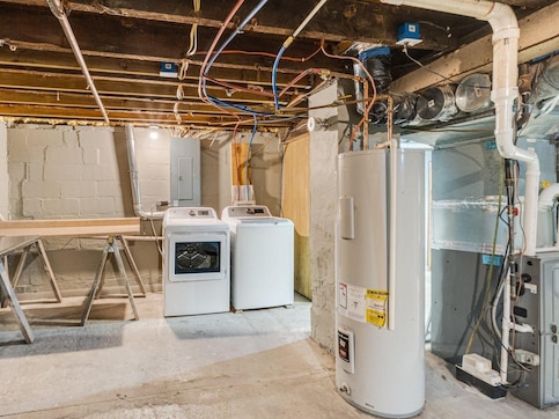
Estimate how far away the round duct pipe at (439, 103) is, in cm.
205.3
